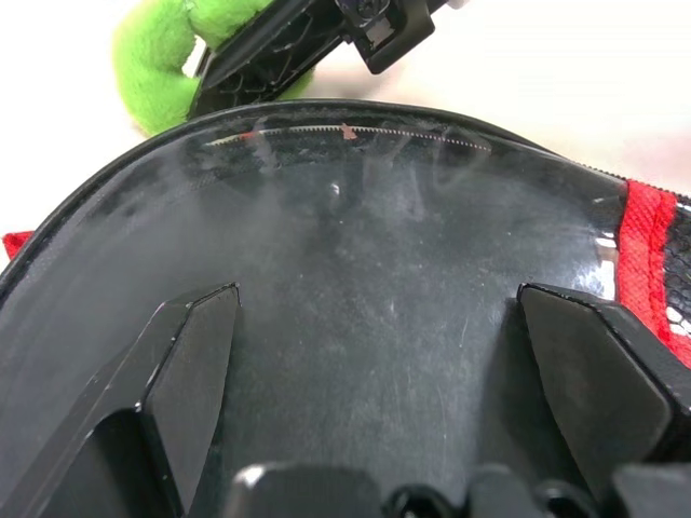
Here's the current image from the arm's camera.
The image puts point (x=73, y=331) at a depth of 106 mm.
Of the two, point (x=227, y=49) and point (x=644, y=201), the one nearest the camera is point (x=644, y=201).
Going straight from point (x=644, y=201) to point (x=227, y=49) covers 142 mm.
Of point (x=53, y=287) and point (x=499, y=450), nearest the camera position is point (x=499, y=450).
